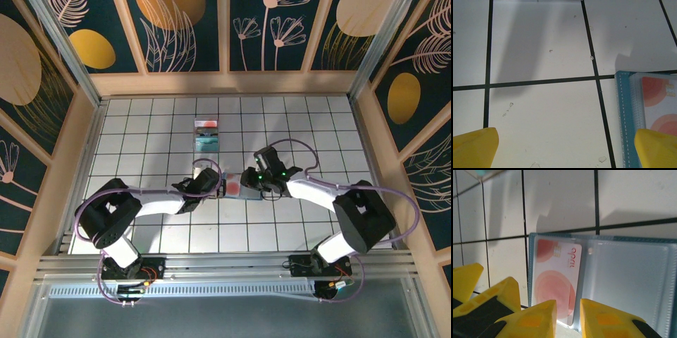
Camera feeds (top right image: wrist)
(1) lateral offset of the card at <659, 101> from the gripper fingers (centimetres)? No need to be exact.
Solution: 8 cm to the right.
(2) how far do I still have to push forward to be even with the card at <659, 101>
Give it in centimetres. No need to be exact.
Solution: 3 cm.
